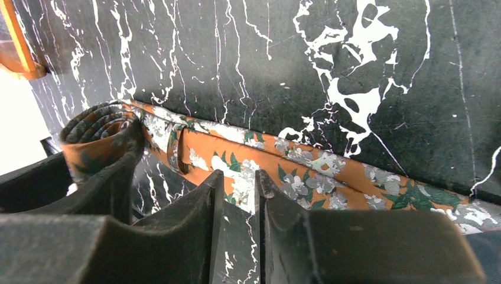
The distance from the fingertips to the fabric at [199, 146] is 7 centimetres.
